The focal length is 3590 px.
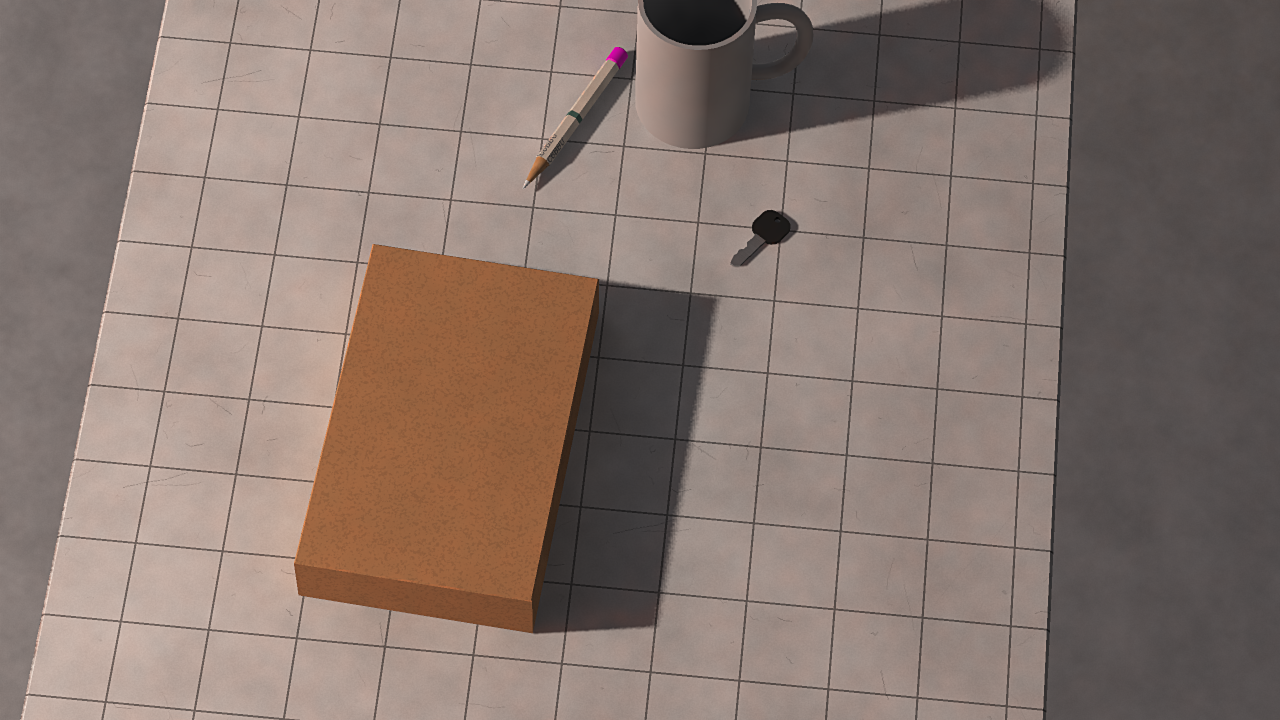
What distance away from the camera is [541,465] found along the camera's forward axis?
2024 millimetres

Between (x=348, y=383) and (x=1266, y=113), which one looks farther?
(x=1266, y=113)

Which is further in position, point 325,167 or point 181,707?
point 325,167

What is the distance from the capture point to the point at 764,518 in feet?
6.75

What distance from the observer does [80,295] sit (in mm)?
2997

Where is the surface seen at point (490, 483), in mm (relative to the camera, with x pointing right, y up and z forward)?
(-84, -69, 2018)

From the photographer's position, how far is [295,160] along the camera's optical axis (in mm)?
2174

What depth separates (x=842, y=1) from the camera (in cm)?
224.0

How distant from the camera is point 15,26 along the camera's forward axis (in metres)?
3.13

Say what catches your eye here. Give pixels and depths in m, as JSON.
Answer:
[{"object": "key", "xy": [763, 235], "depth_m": 2.149}, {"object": "box", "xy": [449, 439], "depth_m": 2.031}]

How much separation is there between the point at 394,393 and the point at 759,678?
10.39 inches

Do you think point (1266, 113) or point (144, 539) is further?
point (1266, 113)

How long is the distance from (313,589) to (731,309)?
30.7 cm

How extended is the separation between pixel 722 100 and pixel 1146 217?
986 millimetres

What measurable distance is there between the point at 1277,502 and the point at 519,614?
3.577 ft

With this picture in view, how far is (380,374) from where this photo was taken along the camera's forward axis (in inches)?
80.79

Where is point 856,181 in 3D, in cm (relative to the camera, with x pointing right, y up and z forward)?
(13.1, 10.8, 217.3)

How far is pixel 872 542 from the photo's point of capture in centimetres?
205.0
